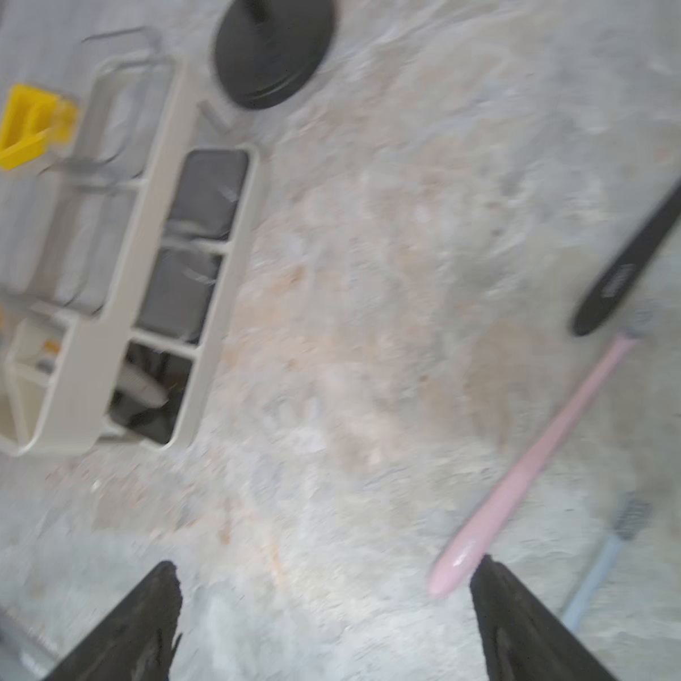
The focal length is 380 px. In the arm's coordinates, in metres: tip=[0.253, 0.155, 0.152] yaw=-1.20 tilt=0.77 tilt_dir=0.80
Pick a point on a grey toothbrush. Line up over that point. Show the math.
Grey toothbrush: pixel (634, 514)
Spot straight below the gripper: (422, 507)
Gap right in the image ≈ 0.104 m
Gap up in the image ≈ 0.002 m
Image right, in the arm's axes = (cos(yaw), sin(yaw)) = (cos(-1.20), sin(-1.20)) = (0.362, -0.932)
Image up, in the arm's axes = (-sin(yaw), cos(yaw)) = (0.932, 0.362)
Move = gap right · image right + gap up · image up = 0.104 · (0.362, -0.932) + 0.002 · (0.932, 0.362) = (0.040, -0.096) m
Target = tip + move = (0.253, 0.155) + (0.040, -0.096) = (0.293, 0.059) m
Length of the move = √(0.040² + (-0.096)²) = 0.104 m
Lined up to begin with (within 0.02 m)? 0.104 ≥ 0.02, so no
